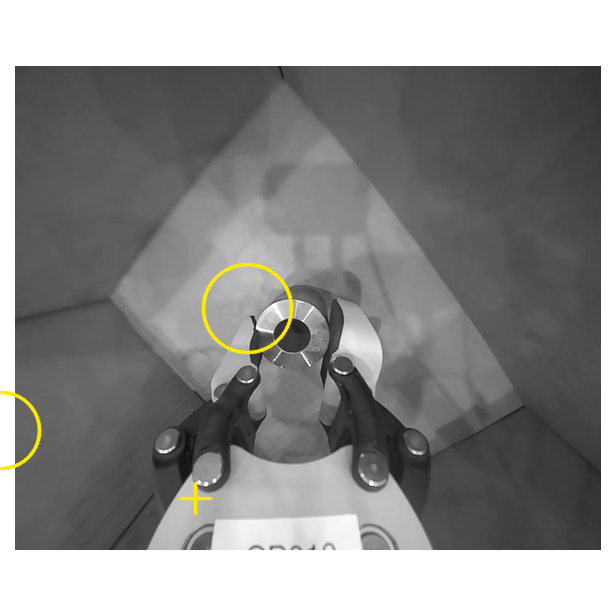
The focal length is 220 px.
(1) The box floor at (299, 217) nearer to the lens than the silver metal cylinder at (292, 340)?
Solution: No.
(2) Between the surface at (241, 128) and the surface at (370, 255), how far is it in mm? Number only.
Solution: 123
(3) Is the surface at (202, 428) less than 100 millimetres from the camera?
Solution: Yes.
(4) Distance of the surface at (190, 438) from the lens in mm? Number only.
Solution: 77
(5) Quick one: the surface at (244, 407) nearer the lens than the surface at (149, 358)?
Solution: Yes.
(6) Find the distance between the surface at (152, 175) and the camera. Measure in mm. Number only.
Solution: 128
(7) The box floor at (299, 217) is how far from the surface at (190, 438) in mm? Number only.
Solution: 136
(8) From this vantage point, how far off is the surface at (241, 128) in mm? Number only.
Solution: 143
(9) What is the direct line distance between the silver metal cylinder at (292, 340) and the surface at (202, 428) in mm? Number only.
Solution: 56
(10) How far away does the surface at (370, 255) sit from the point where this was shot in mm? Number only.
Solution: 150
